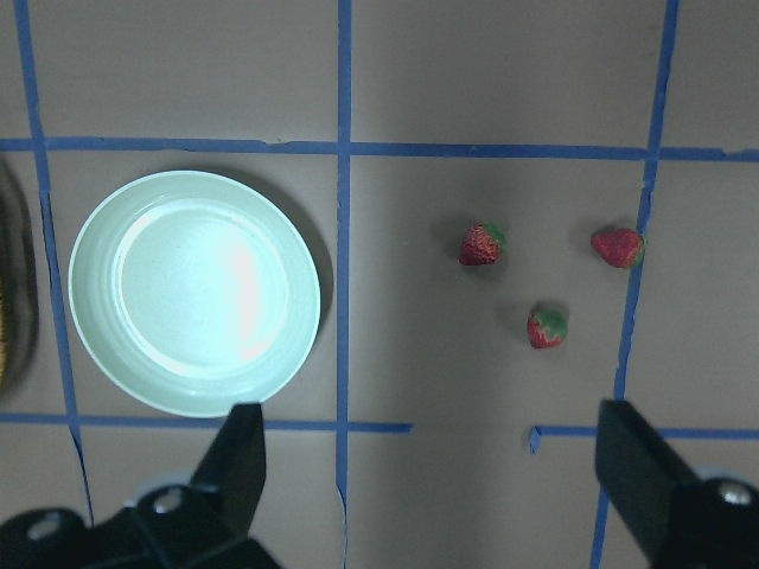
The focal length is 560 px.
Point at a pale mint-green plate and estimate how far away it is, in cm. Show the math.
Pixel: (193, 283)
Edge pixels: (103, 202), (285, 384)
Apparent size = sqrt((285 - 103)**2 + (384 - 202)**2) = 257 px
Physical size ~ 20.0 cm
Depth = focal length * physical size / apparent size = 560 * 20.0 / 257 = 43.6 cm
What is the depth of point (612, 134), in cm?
42.5
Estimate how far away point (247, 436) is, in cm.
12.7
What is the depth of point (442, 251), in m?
0.450
